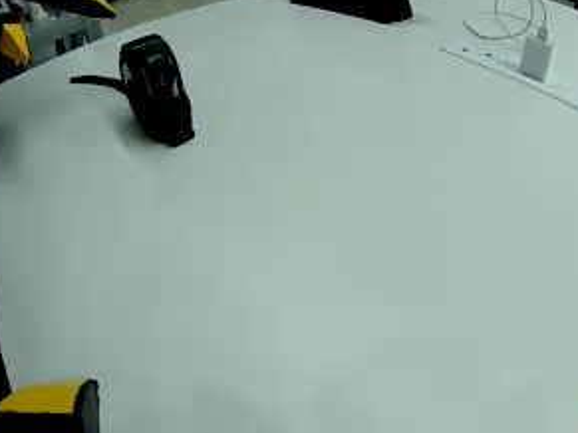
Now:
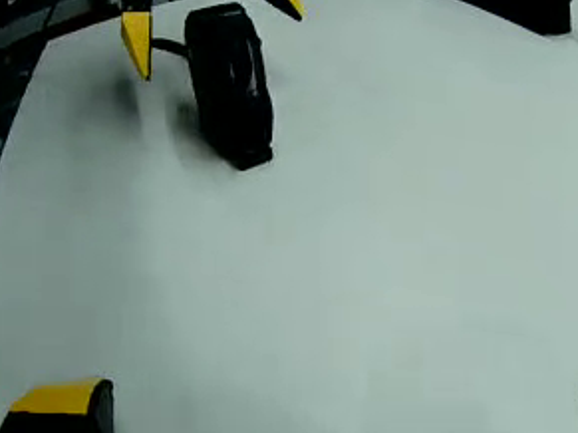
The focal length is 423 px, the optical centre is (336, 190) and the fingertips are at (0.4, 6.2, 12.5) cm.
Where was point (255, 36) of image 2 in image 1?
[172, 54]
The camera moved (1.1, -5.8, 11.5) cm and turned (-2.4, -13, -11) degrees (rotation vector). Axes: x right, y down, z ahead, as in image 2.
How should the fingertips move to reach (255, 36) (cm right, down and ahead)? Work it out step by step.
In image 1: (172, 54)
Lens distortion: too large to triangulate
Depth ≈ 24.1 cm
Right of the camera ≈ -4.9 cm
Down from the camera ≈ -9.3 cm
Offset = (right, down, depth) − fingertips = (-4.9, -9.3, 24.1) − (0.4, 6.2, 12.5) = (-5.3, -15.5, 11.6) cm
Would closing now pinch that exact spot? no
